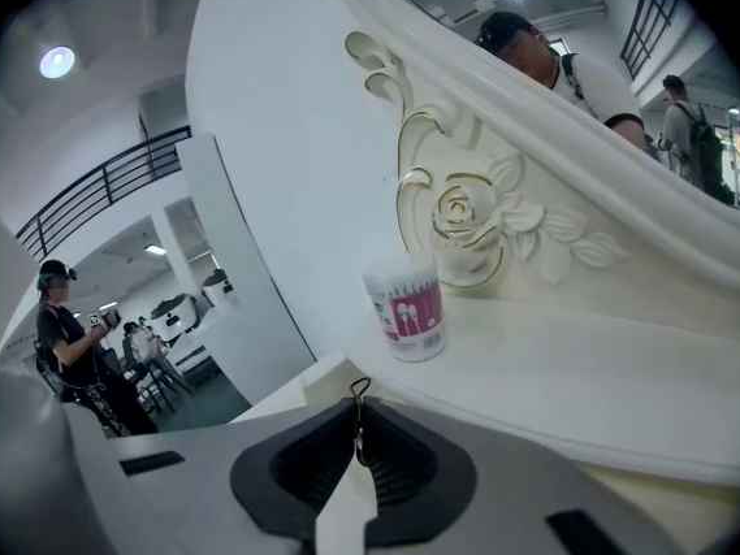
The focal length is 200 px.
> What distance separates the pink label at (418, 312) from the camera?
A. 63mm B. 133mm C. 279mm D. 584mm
B.
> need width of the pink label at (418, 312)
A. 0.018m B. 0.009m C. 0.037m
C.
